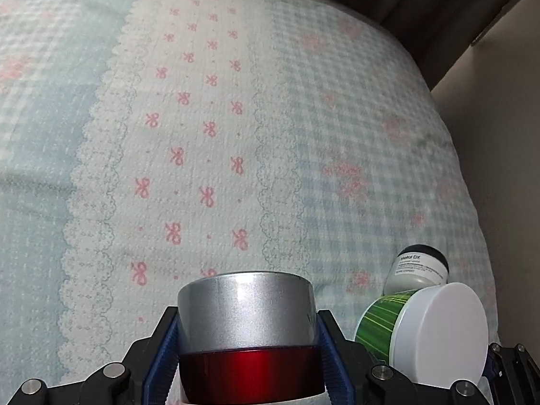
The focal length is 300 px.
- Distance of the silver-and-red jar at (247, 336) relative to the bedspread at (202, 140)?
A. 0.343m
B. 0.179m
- B.
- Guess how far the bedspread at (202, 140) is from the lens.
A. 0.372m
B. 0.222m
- B.
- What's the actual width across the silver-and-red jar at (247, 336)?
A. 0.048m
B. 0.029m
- A.
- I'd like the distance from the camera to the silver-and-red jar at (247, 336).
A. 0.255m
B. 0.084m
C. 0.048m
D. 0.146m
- B.
